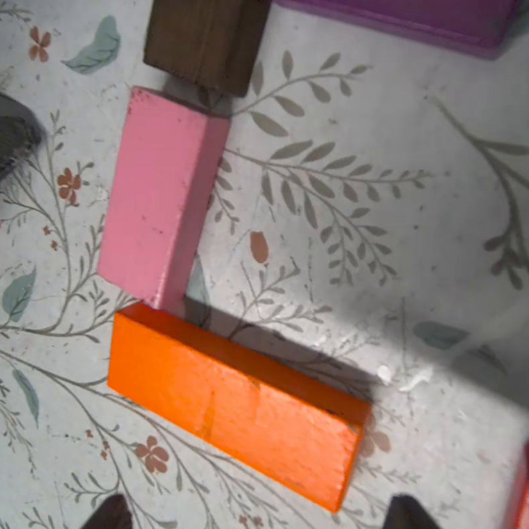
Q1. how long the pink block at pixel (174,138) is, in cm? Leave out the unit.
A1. 5.9

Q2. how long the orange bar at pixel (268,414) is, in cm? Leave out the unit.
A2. 8.8

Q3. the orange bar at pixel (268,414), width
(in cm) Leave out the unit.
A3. 3.1

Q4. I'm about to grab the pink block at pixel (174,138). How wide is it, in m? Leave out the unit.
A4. 0.031

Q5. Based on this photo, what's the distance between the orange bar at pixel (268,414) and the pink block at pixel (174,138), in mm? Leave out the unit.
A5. 81

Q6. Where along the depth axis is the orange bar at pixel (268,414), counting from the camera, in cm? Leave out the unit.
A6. 13.4

